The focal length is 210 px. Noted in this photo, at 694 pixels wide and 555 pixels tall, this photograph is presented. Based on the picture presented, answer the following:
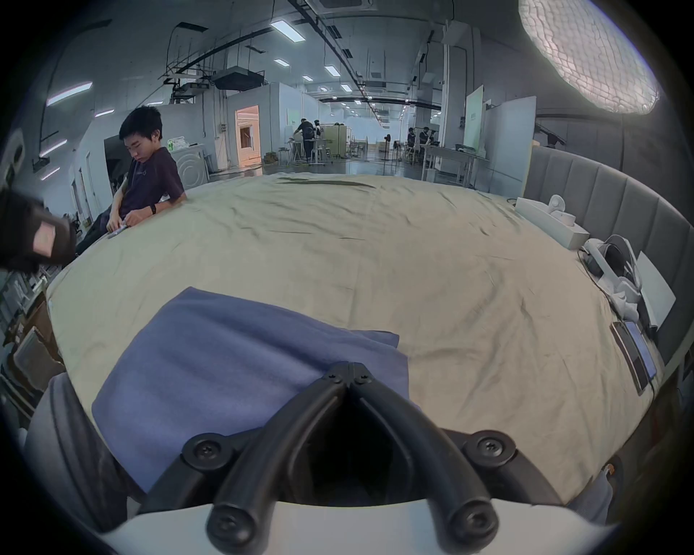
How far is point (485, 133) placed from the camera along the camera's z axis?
2.597 m

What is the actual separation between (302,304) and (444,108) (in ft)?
21.074

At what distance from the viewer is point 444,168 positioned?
4.729 m

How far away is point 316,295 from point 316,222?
20.8 cm

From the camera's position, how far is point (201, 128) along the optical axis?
15.121ft

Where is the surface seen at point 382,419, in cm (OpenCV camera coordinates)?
(1.3, 5.0, 6.1)

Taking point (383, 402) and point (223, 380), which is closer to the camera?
point (383, 402)

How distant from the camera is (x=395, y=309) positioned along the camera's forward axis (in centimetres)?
20.9

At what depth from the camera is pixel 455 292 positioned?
0.763ft

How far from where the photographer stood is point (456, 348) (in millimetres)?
168

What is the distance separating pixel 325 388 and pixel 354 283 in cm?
17.1

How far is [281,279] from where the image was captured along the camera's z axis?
24.3cm

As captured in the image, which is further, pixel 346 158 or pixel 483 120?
pixel 346 158

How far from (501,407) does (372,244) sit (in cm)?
27.4

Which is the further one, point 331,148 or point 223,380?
point 331,148

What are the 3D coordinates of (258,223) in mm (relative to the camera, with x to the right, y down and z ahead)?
(-180, -112, 388)

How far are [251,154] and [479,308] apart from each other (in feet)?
26.947

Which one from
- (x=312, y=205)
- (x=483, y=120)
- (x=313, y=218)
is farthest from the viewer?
(x=483, y=120)

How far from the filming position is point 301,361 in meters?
0.133

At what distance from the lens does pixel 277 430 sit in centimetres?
5.2

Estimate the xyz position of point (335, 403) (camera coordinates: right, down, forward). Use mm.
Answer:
(-4, 50, 72)

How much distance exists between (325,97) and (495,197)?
7.312 meters

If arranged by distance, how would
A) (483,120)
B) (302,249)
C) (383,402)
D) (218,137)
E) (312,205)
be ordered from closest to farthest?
(383,402), (302,249), (312,205), (483,120), (218,137)
